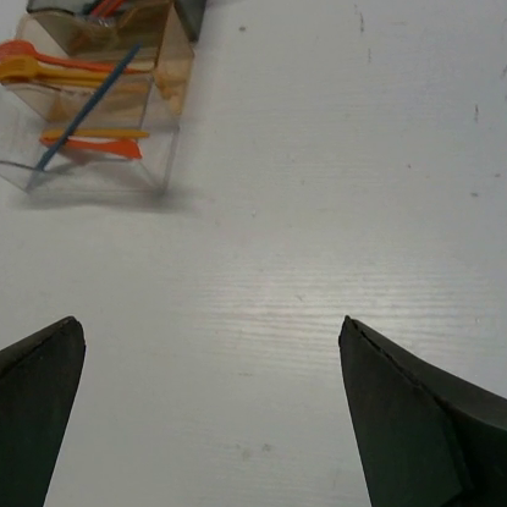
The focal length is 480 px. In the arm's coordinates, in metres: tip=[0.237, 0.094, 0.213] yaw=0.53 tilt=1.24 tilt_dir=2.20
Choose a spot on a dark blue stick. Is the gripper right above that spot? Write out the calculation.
Dark blue stick: at (92, 103)
Spot straight below the gripper: (307, 392)
Offset right in the image ≈ -0.162 m
Offset up in the image ≈ 0.238 m
Image right, in the arm's axes = (cos(yaw), sin(yaw)) = (cos(0.53), sin(0.53)) = (0.863, 0.506)
Image up, in the arm's axes = (-sin(yaw), cos(yaw)) = (-0.506, 0.863)
Move = offset right × image right + offset up × image up = -0.162 × (0.863, 0.506) + 0.238 × (-0.506, 0.863) = (-0.260, 0.123) m
New position = tip + move = (0.237, 0.094) + (-0.260, 0.123) = (-0.023, 0.217) m
Distance to move = √((-0.260)² + 0.123²) = 0.288 m
Lined up (within 0.02 m)? 0.288 ≥ 0.02, so no
